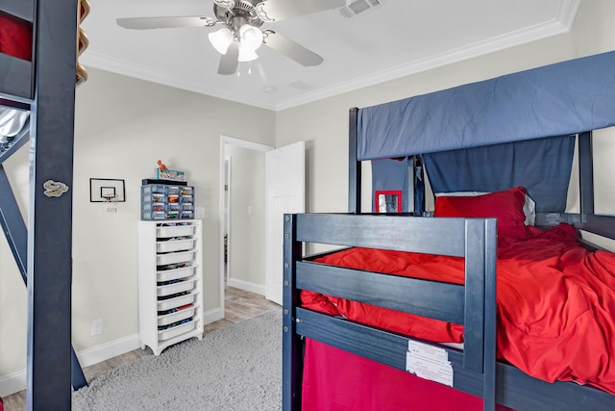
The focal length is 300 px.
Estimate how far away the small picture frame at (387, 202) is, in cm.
287.5
